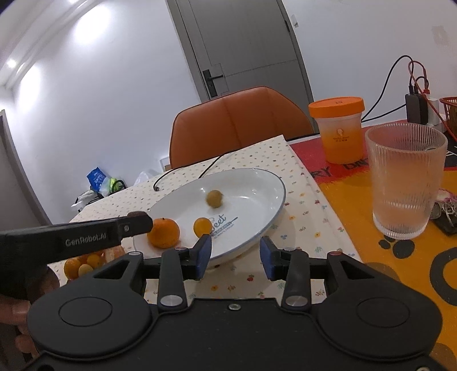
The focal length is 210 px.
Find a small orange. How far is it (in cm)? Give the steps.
Location: (164, 235)
Edges: (160, 248), (166, 218)
Span in pixels = √((166 − 160)² + (248 − 218)²) = 31 px
Physical span ≈ 3.8 cm
Depth = focal length × physical span / span in pixels = 210 × 3.8 / 31 = 25.7 cm
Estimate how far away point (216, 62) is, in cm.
145.3
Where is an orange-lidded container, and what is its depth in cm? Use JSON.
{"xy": [338, 116], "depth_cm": 28.8}
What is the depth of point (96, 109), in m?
1.581
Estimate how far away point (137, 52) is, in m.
1.389
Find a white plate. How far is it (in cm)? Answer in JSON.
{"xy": [254, 193], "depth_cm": 30.2}
